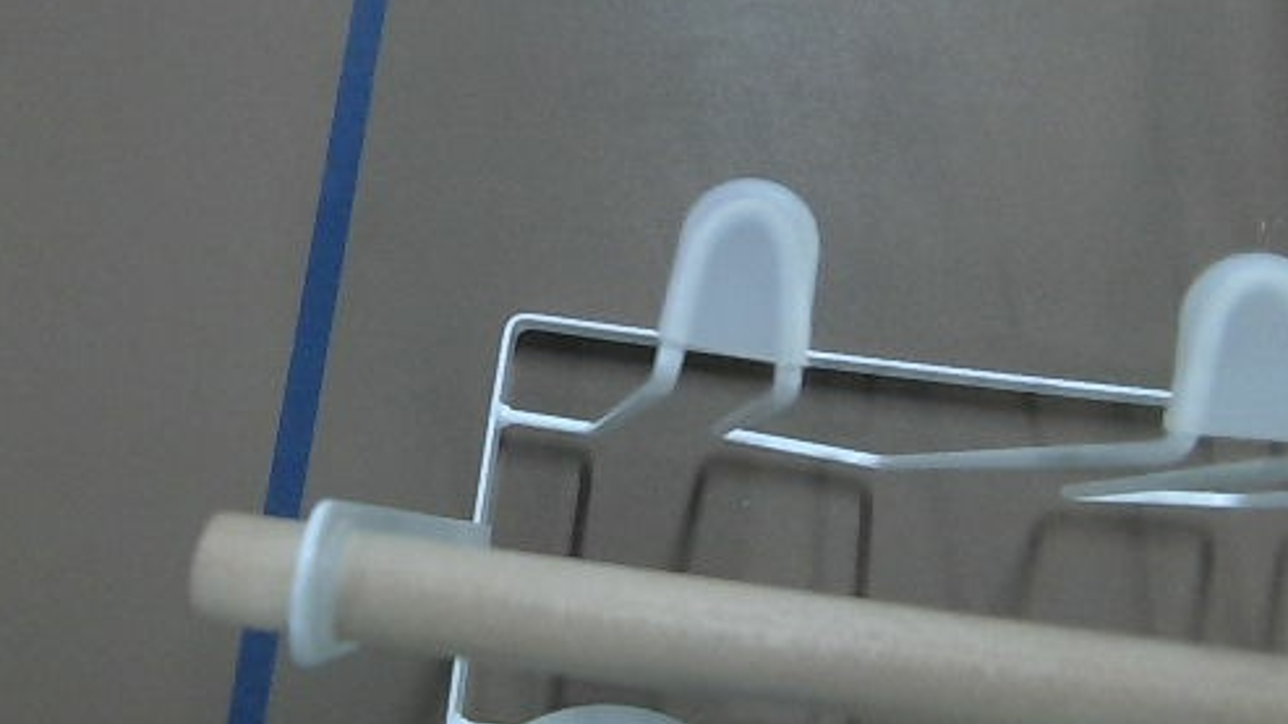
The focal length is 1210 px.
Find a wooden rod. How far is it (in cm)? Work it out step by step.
Pixel: (565, 615)
Opposite edges: (863, 714), (878, 603)
Size in the image = √((878 - 863)² + (714 - 603)²) = 112 px
Physical size ≈ 1.3 cm
Distance from the camera = focal length · physical size / size in the image = 1210 · 1.3 / 112 = 14.0 cm
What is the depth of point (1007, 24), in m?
0.34
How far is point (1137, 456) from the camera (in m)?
0.31
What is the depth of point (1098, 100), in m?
0.33
